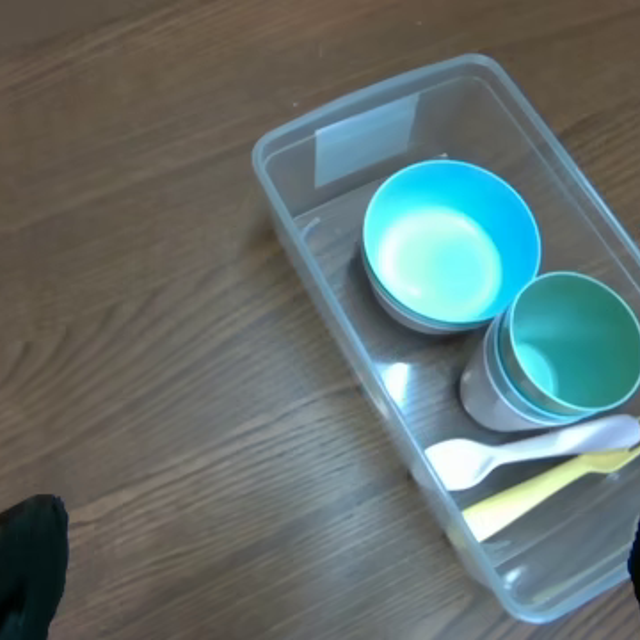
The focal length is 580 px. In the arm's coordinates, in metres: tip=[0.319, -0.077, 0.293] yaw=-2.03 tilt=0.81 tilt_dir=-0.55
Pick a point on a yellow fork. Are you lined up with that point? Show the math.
Yellow fork: at (502, 507)
Spot straight below the gripper: (307, 528)
Gap right in the picture: about 0.128 m
Gap up in the picture: about 0.014 m
Picture right, in the arm's axes = (cos(yaw), sin(yaw)) = (cos(-2.03), sin(-2.03)) = (-0.443, -0.896)
Picture up, in the arm's axes = (-sin(yaw), cos(yaw)) = (0.896, -0.443)
Move = gap right * picture right + gap up * picture up = 0.128 * (-0.443, -0.896) + 0.014 * (0.896, -0.443) = (-0.044, -0.121) m
Target = tip + move = (0.319, -0.077) + (-0.044, -0.121) = (0.275, -0.198) m
Distance to move = sqrt((-0.044)^2 + (-0.121)^2) = 0.129 m
Lined up (within 0.02 m)? 0.129 >= 0.02, so no
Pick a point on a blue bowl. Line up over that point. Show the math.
Blue bowl: at (450, 232)
Spot straight below the gripper: (307, 528)
Gap right in the picture: about 0.100 m
Gap up in the picture: about 0.212 m
Picture right, in the arm's axes = (cos(yaw), sin(yaw)) = (cos(-2.03), sin(-2.03)) = (-0.443, -0.896)
Picture up, in the arm's axes = (-sin(yaw), cos(yaw)) = (0.896, -0.443)
Move = gap right * picture right + gap up * picture up = 0.100 * (-0.443, -0.896) + 0.212 * (0.896, -0.443) = (0.146, -0.184) m
Target = tip + move = (0.319, -0.077) + (0.146, -0.184) = (0.465, -0.261) m
Distance to move = sqrt(0.146^2 + (-0.184)^2) = 0.235 m
Lined up already (within 0.02 m)? 0.235 >= 0.02, so no
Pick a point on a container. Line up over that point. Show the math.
Container: at (443, 112)
Spot straight below the gripper: (307, 528)
Gap right in the picture: about 0.089 m
Gap up in the picture: about 0.289 m
Picture right, in the arm's axes = (cos(yaw), sin(yaw)) = (cos(-2.03), sin(-2.03)) = (-0.443, -0.896)
Picture up, in the arm's axes = (-sin(yaw), cos(yaw)) = (0.896, -0.443)
Move = gap right * picture right + gap up * picture up = 0.089 * (-0.443, -0.896) + 0.289 * (0.896, -0.443) = (0.220, -0.208) m
Target = tip + move = (0.319, -0.077) + (0.220, -0.208) = (0.539, -0.285) m
Distance to move = sqrt(0.220^2 + (-0.208)^2) = 0.303 m
Lined up already (within 0.02 m)? 0.303 >= 0.02, so no
